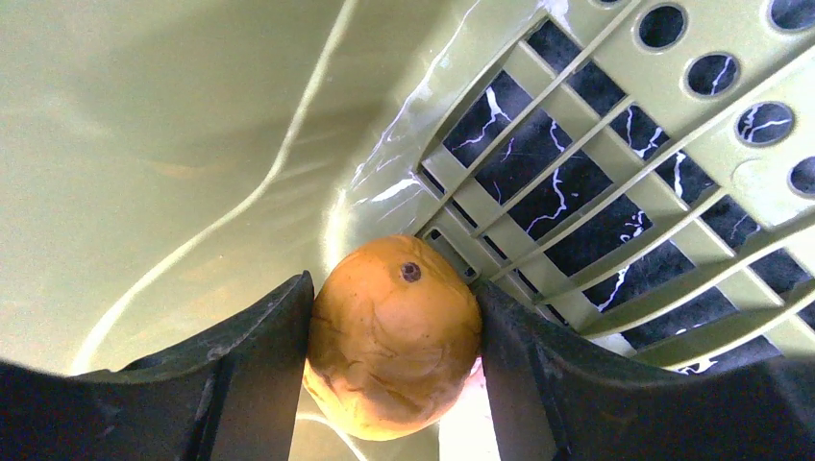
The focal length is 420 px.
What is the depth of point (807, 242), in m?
0.09
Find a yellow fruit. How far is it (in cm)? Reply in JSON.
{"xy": [394, 333], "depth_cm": 11.6}
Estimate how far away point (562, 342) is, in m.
0.09
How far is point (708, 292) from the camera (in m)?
0.11
